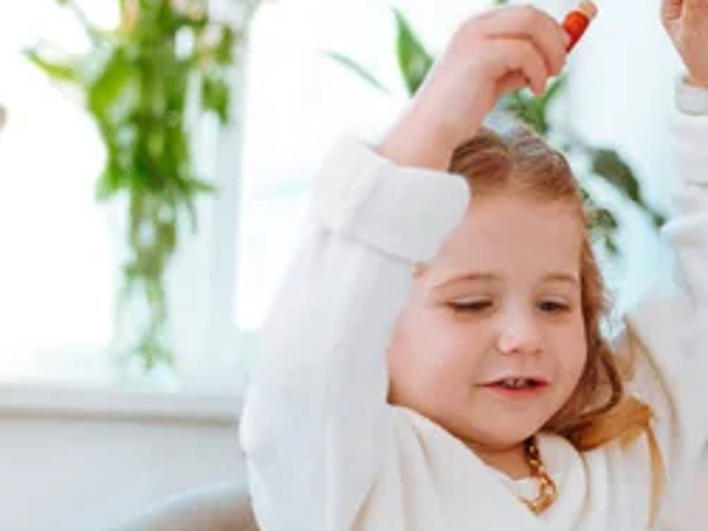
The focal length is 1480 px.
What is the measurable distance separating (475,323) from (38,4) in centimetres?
137

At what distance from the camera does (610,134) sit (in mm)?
2555

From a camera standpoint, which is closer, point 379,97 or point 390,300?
point 390,300

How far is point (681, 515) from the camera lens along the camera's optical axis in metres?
2.31

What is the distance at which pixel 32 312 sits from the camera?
7.54 feet

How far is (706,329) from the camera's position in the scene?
1.23m

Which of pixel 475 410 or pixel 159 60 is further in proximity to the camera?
pixel 159 60

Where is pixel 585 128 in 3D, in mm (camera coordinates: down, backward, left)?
(-243, -2612, -409)

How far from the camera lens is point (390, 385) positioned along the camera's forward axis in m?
1.16

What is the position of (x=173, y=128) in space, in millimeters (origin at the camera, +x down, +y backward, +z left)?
(-191, -2148, 251)

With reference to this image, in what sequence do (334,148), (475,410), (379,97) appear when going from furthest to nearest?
1. (379,97)
2. (475,410)
3. (334,148)

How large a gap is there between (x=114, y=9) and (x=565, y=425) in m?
1.28

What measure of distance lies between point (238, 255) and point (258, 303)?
9 cm

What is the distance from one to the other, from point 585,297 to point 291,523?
39cm

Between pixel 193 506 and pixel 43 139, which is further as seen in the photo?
pixel 43 139

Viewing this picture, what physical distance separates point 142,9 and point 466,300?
113 cm

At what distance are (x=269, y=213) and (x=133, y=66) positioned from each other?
404mm

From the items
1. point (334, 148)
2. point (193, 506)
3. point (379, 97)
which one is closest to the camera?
point (334, 148)

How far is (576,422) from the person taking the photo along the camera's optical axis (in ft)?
3.89

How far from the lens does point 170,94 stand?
2144 millimetres

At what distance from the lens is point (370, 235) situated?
0.91 m

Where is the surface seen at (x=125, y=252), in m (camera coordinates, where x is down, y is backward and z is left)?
(-0.02, -2.21, 0.33)

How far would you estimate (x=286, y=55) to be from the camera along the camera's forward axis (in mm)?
2464
